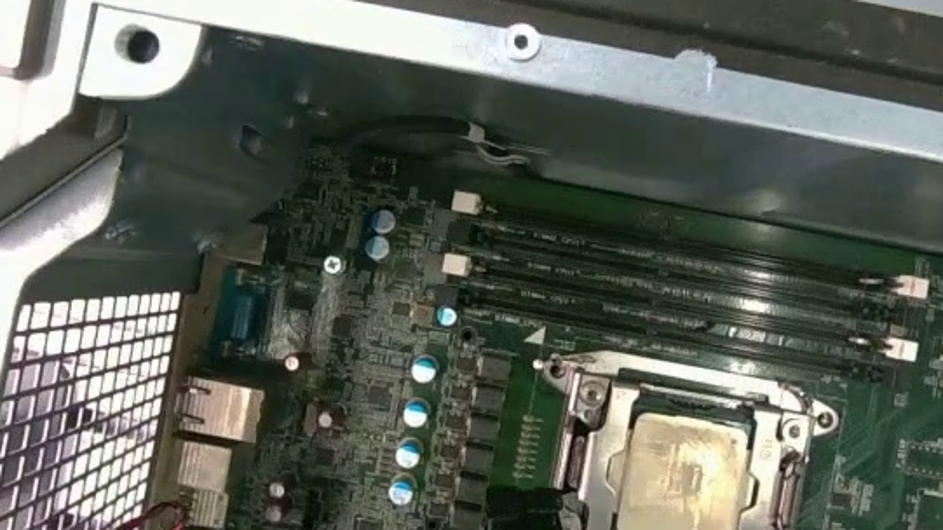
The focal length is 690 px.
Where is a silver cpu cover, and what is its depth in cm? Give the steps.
Location: (682, 459)
Edge pixels: (559, 453), (799, 496)
Size in pixels = sqrt((799 - 559)**2 + (496 - 453)**2) = 244 px
True size ~ 8.2 cm
Depth = focal length * true size / size in pixels = 690 * 8.2 / 244 = 23.2 cm
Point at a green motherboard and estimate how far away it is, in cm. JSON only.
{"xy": [403, 314], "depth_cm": 23.7}
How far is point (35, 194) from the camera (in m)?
0.105
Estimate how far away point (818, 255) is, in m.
0.236
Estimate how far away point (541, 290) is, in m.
0.237
